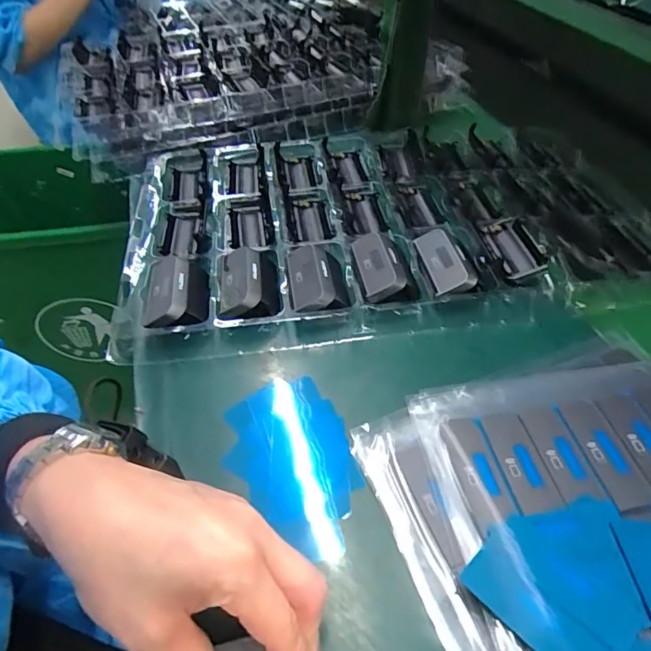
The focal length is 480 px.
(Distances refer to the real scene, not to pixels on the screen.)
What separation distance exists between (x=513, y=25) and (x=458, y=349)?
1064mm

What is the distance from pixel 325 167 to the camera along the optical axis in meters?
0.550

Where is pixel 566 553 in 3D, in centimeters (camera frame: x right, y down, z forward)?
(12.4, 11.8, 24.9)

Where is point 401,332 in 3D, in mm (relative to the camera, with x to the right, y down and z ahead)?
(62, 6, 393)

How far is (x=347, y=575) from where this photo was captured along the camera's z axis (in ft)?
0.884

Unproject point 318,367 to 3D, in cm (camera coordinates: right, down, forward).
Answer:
(-0.5, 3.2, 37.2)

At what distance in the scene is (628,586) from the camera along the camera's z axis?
237 mm

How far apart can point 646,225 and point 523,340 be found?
0.192m

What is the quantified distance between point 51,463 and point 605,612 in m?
0.266

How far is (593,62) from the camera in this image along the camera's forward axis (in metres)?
0.852

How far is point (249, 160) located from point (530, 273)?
1.133 ft

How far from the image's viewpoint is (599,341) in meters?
0.376

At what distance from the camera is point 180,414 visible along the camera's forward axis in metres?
0.346

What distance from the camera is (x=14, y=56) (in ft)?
2.924

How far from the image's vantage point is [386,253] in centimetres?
41.4

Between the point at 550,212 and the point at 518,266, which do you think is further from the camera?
the point at 550,212

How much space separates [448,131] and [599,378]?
36.8 cm

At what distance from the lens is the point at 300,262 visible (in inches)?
16.25

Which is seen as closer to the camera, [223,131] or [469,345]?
[469,345]

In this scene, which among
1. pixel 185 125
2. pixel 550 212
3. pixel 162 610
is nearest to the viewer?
pixel 162 610

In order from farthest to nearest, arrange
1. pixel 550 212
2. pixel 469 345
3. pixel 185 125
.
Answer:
pixel 185 125 → pixel 550 212 → pixel 469 345

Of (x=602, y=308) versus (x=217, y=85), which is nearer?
(x=602, y=308)

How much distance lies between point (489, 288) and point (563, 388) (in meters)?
0.104
